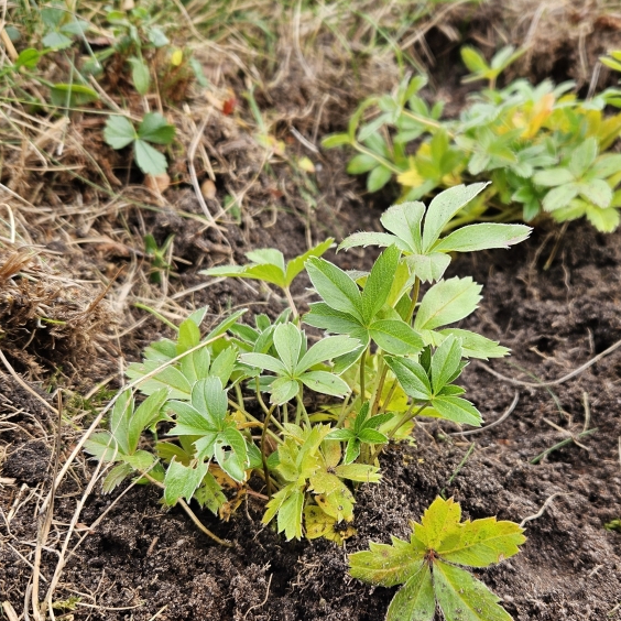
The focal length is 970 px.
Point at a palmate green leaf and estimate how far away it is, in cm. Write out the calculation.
Location: (431, 228)
Opposite edges: (339, 244), (527, 226)
Apparent span = √((527 − 339)² + (244 − 226)²) = 189 px
Actual span ≈ 7.0 cm
Distance = focal length × actual span / apparent span = 970 × 7.0 / 189 = 35.9 cm
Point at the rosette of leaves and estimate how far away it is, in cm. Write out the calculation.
Location: (304, 381)
Opposite edges: (108, 489), (529, 231)
Apparent span = √((529 − 108)² + (489 − 231)²) = 494 px
Actual span ≈ 18.6 cm
Distance = focal length × actual span / apparent span = 970 × 18.6 / 494 = 36.5 cm
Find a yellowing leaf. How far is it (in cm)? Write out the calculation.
Location: (443, 581)
Opposite edges: (352, 577), (520, 548)
Apparent span = √((520 − 352)² + (577 − 548)²) = 170 px
Actual span ≈ 6.1 cm
Distance = focal length × actual span / apparent span = 970 × 6.1 / 170 = 34.8 cm
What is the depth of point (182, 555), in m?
0.376
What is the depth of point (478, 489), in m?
0.405
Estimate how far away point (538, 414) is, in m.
0.456
